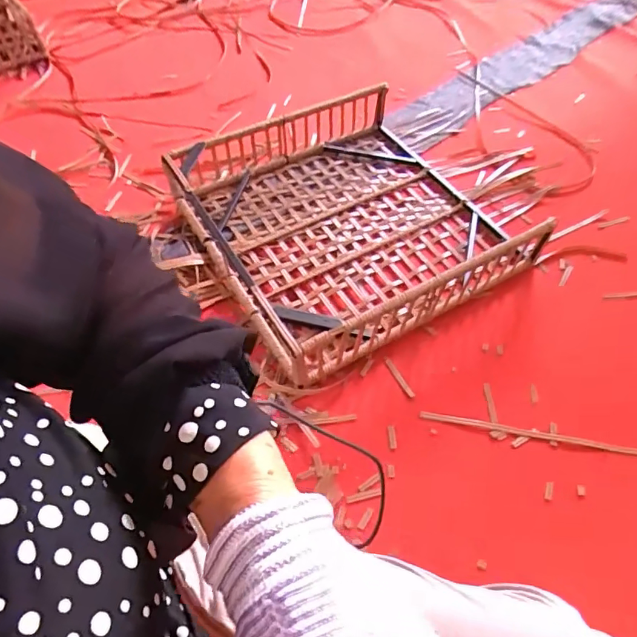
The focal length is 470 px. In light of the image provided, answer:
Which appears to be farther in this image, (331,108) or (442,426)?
(331,108)

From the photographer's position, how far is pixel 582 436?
0.816 meters

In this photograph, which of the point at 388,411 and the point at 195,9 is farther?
the point at 195,9

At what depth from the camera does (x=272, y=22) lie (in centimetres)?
160.6

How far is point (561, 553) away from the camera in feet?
2.367

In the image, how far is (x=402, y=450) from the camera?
81.8cm

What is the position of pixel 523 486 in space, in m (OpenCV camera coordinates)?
(0.344, 0.281, 0.773)

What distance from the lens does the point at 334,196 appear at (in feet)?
3.846

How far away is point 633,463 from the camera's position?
78.7 centimetres

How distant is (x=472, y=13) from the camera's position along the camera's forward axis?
1.808 metres

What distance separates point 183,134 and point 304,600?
137.8 cm

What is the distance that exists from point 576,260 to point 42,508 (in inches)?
44.36

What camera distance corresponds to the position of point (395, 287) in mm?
1003

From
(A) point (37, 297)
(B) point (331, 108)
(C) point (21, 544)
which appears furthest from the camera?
(B) point (331, 108)

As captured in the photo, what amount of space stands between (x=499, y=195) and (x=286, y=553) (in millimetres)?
1154

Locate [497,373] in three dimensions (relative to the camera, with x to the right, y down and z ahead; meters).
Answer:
(0.340, 0.106, 0.890)

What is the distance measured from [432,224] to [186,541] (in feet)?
3.274

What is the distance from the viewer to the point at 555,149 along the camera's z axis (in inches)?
49.46

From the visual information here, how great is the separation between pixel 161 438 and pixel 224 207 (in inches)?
40.08

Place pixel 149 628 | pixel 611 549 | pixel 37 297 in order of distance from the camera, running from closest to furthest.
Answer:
pixel 149 628 < pixel 37 297 < pixel 611 549

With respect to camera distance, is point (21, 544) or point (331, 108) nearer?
point (21, 544)

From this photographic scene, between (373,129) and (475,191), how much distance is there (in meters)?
0.325

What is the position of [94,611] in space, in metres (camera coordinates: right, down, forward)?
(-0.076, 0.100, 0.157)
